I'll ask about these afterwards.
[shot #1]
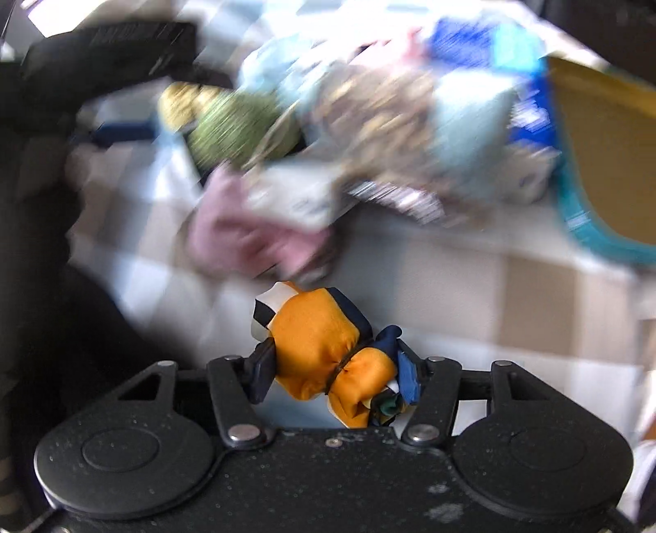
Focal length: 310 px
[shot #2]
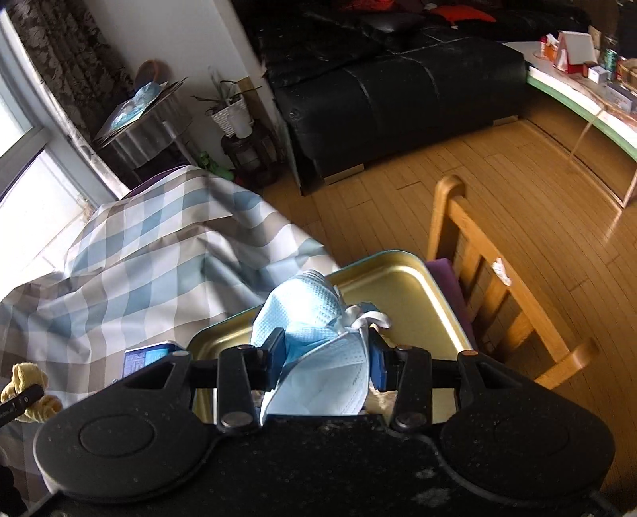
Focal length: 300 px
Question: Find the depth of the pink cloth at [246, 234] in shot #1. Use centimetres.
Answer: 15.4 cm

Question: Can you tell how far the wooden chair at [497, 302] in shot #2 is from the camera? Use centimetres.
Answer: 26.4 cm

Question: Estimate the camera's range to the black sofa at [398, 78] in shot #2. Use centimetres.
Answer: 80.9 cm

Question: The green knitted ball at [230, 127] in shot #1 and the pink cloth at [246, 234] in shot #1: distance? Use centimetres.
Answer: 5.9 cm

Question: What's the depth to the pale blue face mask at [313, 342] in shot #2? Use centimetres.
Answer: 12.9 cm

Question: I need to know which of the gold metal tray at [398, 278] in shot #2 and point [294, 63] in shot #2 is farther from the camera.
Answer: point [294, 63] in shot #2

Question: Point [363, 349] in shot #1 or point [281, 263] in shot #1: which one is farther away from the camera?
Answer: point [281, 263] in shot #1

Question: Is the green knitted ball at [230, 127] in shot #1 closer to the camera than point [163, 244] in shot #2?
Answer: yes

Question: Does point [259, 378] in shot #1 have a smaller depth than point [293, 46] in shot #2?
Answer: yes

